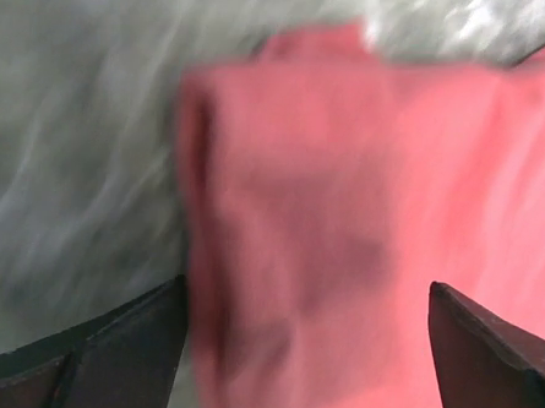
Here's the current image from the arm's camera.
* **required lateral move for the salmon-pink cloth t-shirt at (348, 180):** Right.
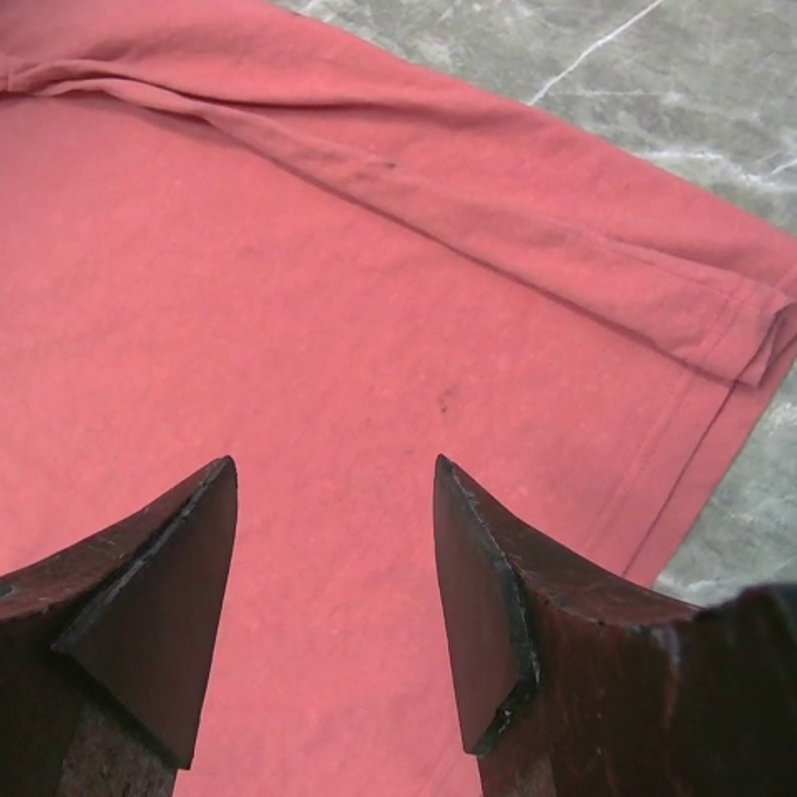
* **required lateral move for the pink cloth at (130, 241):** Left.
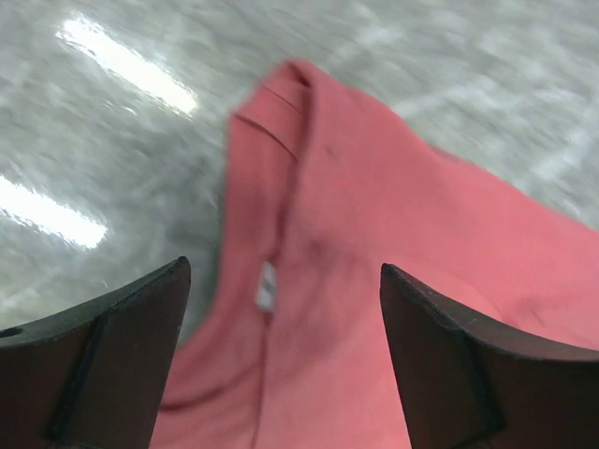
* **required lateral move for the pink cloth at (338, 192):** Right.
